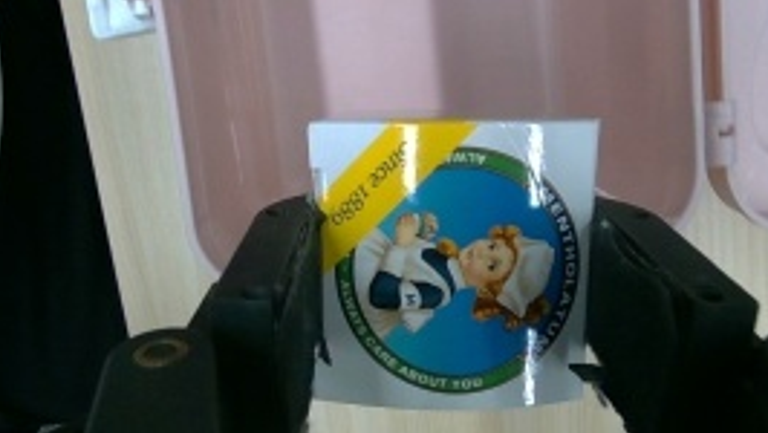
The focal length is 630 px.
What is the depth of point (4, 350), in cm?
38.5
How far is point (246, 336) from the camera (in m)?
0.073
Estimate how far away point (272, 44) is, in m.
0.300
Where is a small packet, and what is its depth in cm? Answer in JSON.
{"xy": [457, 197], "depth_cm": 9.4}
